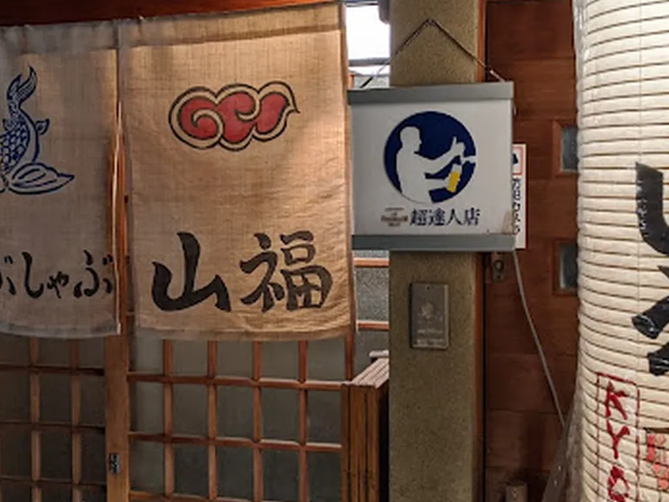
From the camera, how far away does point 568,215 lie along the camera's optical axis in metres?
3.40

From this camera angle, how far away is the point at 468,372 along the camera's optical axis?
3448 millimetres

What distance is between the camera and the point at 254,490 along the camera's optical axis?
436 centimetres

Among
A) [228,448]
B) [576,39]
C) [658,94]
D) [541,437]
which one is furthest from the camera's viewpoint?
[228,448]

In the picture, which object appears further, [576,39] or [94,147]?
[94,147]

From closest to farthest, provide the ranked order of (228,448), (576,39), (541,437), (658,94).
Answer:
(658,94) → (576,39) → (541,437) → (228,448)

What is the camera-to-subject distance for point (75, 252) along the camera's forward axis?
3.86 meters

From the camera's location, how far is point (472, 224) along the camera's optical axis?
3364mm

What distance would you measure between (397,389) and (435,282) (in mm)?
431

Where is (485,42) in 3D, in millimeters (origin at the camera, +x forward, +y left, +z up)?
(3436, -556, 766)

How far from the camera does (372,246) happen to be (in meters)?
3.47

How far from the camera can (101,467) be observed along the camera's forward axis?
4592mm

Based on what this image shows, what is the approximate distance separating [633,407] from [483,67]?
1.57m

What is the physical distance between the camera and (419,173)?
3.40m

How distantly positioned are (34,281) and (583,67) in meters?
2.48

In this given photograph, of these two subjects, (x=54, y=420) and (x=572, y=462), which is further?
(x=54, y=420)

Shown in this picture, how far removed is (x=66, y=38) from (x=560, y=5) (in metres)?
1.96

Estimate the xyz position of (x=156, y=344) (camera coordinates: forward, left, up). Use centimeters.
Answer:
(448, 84, -44)

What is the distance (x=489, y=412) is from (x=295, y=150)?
1.23 m

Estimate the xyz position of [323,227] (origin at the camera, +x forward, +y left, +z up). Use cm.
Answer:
(356, 4, 9)

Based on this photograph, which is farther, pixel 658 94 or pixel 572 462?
pixel 572 462

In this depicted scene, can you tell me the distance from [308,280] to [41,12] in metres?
1.91

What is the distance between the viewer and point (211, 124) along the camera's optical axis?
12.0ft
